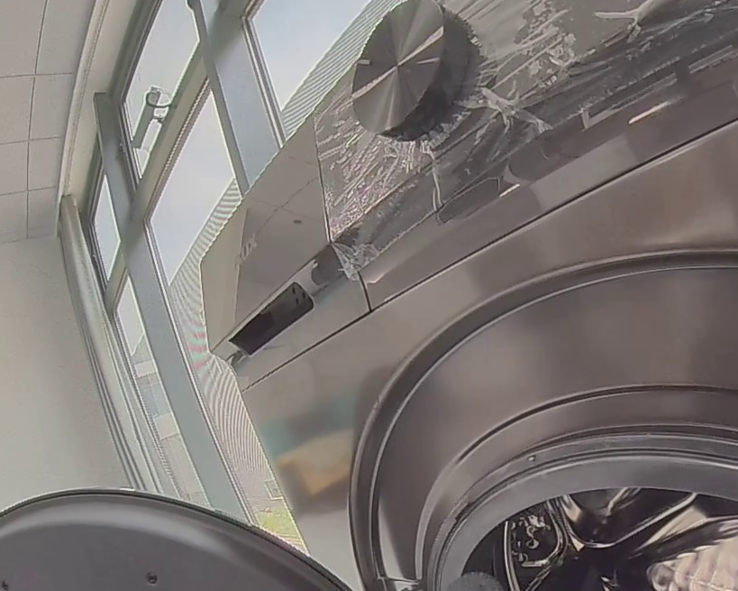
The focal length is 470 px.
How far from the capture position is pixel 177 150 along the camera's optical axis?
2138 millimetres

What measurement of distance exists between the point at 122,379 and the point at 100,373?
0.17m

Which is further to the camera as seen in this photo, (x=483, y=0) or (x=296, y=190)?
(x=296, y=190)

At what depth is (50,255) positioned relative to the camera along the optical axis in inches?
144.55

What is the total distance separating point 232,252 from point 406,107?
8.49 inches

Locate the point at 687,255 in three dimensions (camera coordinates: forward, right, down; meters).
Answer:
(0.126, 0.098, -0.015)

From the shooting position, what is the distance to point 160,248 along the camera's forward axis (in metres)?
2.58

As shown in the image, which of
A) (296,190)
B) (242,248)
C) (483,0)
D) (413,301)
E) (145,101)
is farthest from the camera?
(145,101)

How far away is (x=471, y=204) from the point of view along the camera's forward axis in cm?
18.1

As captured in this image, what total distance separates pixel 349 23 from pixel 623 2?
1.28 m

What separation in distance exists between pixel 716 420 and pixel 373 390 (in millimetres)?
172

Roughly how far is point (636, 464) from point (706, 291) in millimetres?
70

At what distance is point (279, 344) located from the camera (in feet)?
1.05

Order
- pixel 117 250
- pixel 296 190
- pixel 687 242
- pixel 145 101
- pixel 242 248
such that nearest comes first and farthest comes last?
pixel 687 242
pixel 296 190
pixel 242 248
pixel 145 101
pixel 117 250

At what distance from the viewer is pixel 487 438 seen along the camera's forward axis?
0.21m

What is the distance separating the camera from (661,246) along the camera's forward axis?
5.15 inches

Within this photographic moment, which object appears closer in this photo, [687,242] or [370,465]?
[687,242]

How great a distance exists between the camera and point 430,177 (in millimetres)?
189

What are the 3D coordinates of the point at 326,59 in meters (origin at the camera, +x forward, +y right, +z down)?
(1.307, -0.139, -0.673)

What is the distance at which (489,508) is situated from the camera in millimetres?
209

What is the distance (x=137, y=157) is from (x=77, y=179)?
4.883 feet

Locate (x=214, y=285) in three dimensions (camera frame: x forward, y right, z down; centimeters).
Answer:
(38.7, -12.6, -1.0)

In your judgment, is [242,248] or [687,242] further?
[242,248]
